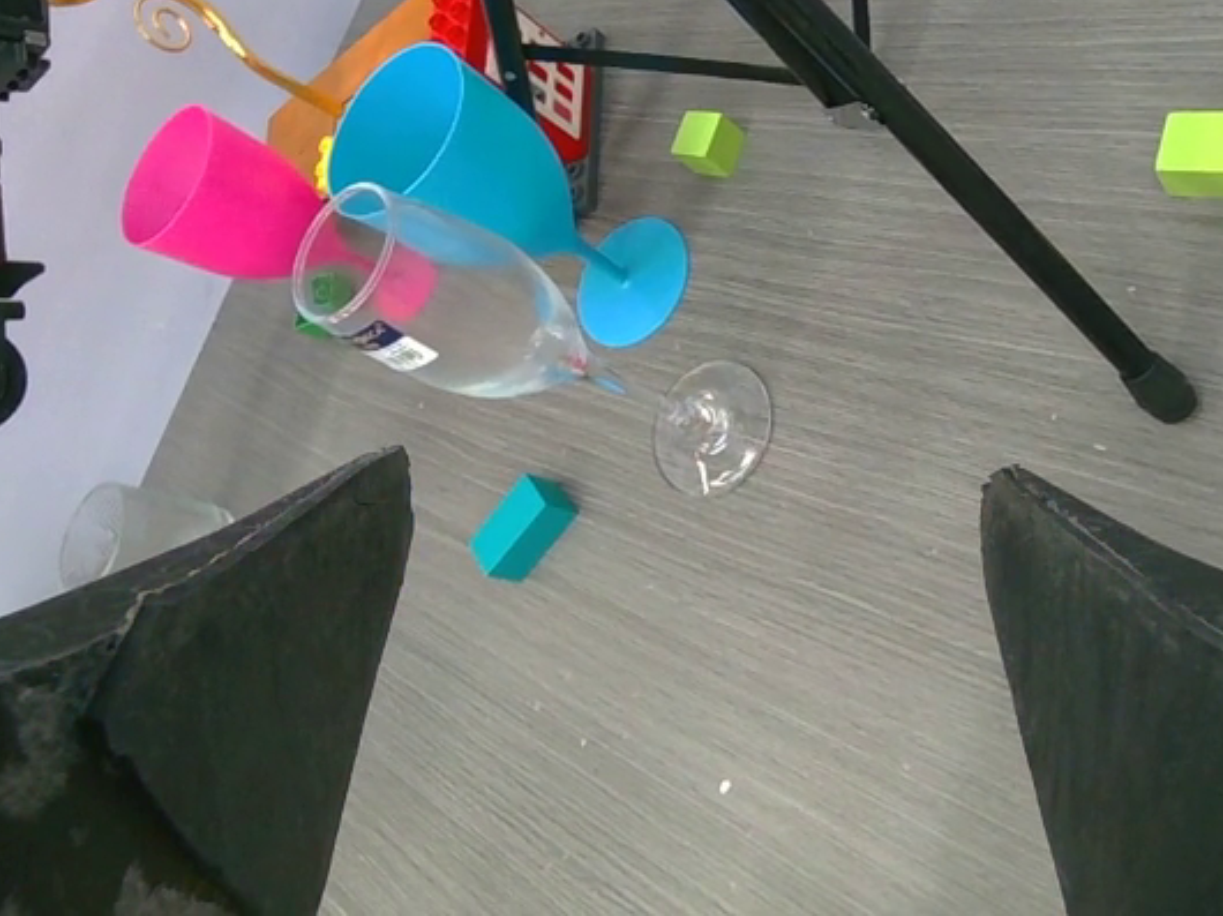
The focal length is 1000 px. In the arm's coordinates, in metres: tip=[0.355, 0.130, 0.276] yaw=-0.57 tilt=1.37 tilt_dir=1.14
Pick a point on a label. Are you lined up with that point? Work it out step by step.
Label: pixel (386, 344)
Going straight down, the gripper lands at: (1112, 682)
Offset right in the image: about -0.163 m
Offset up in the image: about 0.094 m
Image right, in the arm's axes = (cos(yaw), sin(yaw)) = (cos(-0.57), sin(-0.57)) = (0.842, -0.540)
Image up, in the arm's axes = (-sin(yaw), cos(yaw)) = (0.540, 0.842)
Move = offset right * image right + offset up * image up = -0.163 * (0.842, -0.540) + 0.094 * (0.540, 0.842) = (-0.086, 0.167) m
Target = tip + move = (0.355, 0.130) + (-0.086, 0.167) = (0.269, 0.297) m
Distance to move = sqrt((-0.086)^2 + 0.167^2) = 0.188 m
Lined up (within 0.02 m)? 0.188 >= 0.02, so no
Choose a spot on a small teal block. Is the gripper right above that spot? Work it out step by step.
Small teal block: pixel (534, 513)
Going straight down, the gripper lands at: (1112, 682)
Offset right in the image: about -0.255 m
Offset up in the image: about 0.098 m
Image right, in the arm's axes = (cos(yaw), sin(yaw)) = (cos(-0.57), sin(-0.57)) = (0.842, -0.540)
Image up, in the arm's axes = (-sin(yaw), cos(yaw)) = (0.540, 0.842)
Move = offset right * image right + offset up * image up = -0.255 * (0.842, -0.540) + 0.098 * (0.540, 0.842) = (-0.162, 0.220) m
Target = tip + move = (0.355, 0.130) + (-0.162, 0.220) = (0.193, 0.350) m
Distance to move = sqrt((-0.162)^2 + 0.220^2) = 0.273 m
Lined up (within 0.02 m)? 0.273 >= 0.02, so no
